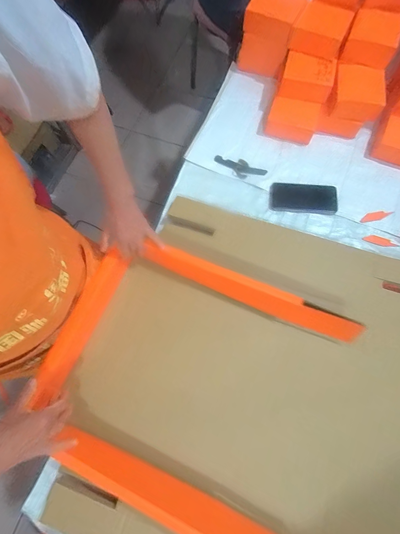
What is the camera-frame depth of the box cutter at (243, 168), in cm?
68.3
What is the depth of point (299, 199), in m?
0.647
